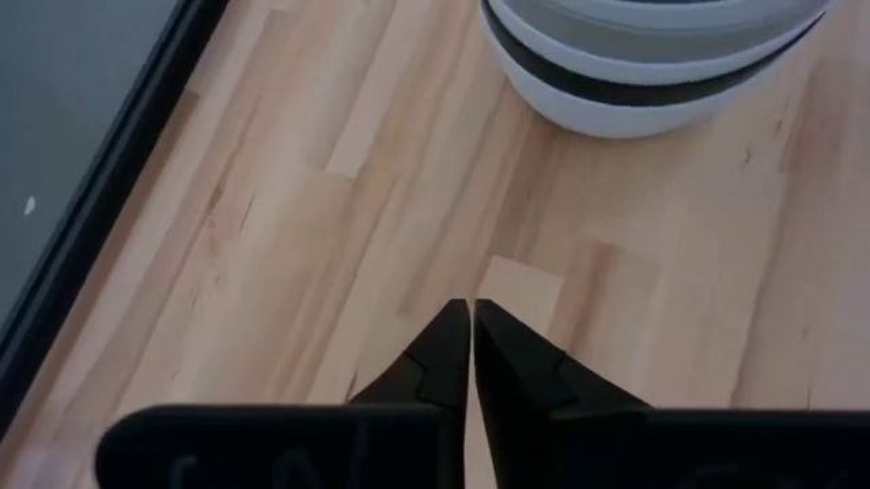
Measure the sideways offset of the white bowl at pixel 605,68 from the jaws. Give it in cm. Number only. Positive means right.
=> 5.5
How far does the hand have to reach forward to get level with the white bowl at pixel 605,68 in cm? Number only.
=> 9.0
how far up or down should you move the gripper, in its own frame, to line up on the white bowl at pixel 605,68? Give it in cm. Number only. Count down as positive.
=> -6.3
